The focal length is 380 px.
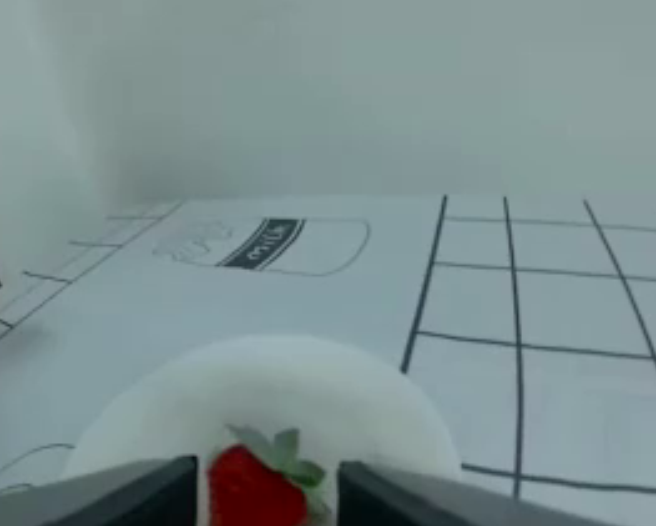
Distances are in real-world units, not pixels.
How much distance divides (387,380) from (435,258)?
12.0 cm

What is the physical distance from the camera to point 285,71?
0.423m

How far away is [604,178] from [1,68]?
921 mm

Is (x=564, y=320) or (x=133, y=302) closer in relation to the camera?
(x=564, y=320)

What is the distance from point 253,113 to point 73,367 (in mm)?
386

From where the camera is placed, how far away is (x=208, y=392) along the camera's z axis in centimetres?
16.5

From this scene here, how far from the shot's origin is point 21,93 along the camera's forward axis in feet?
1.753

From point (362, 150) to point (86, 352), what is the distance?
361 millimetres

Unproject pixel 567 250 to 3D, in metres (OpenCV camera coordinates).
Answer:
(0.165, -0.009, 0.244)

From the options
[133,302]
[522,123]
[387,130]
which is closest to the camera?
[133,302]

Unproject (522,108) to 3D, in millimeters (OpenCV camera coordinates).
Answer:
(194, -151, 348)

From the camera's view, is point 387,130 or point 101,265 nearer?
point 101,265

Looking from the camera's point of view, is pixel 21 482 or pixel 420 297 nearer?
pixel 21 482

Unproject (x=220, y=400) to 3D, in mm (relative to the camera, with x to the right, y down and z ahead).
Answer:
(-48, 64, 162)

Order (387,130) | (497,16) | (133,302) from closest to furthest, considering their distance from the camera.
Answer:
(133,302)
(497,16)
(387,130)

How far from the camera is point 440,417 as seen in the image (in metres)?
0.142

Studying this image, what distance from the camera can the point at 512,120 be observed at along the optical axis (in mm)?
358

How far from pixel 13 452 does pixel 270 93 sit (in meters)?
0.448

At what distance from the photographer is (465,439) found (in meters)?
0.137

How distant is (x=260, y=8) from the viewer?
1.280 feet

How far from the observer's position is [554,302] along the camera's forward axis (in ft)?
0.662

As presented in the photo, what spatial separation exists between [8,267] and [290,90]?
0.805 meters

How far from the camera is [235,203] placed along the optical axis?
1.322 feet
